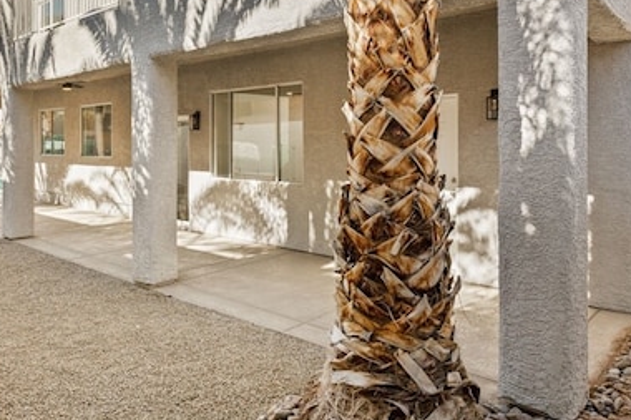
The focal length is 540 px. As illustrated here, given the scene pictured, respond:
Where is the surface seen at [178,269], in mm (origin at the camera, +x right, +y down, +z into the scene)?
(-2246, 963, 8844)

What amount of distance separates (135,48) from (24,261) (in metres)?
4.51

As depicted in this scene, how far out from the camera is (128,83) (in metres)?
14.2

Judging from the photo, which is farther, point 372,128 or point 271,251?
point 271,251

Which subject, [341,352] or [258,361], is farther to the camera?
[258,361]

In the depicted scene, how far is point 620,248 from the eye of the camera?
6708 mm

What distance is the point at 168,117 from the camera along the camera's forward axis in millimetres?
8003

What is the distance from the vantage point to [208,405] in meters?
4.44

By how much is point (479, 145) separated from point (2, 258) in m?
8.62

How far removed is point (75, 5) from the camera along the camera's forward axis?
32.0 ft

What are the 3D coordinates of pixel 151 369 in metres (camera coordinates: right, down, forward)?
(-1.55, 1.49, 5.17)

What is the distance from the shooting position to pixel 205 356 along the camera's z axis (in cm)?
549

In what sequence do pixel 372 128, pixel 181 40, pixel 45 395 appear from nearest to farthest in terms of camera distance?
pixel 372 128 → pixel 45 395 → pixel 181 40

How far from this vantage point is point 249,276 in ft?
28.2

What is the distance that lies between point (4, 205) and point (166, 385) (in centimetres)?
902

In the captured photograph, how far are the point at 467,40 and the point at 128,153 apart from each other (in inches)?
386

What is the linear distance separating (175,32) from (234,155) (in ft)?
14.2

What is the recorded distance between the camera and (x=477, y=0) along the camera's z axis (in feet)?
15.9

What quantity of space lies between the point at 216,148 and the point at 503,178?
8.34 meters

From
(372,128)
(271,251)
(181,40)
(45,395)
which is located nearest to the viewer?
(372,128)

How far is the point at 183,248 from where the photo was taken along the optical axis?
10826 mm

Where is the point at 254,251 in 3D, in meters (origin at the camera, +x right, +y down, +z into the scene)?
(-1.17, 0.78, 10.39)

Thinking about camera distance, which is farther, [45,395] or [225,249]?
[225,249]
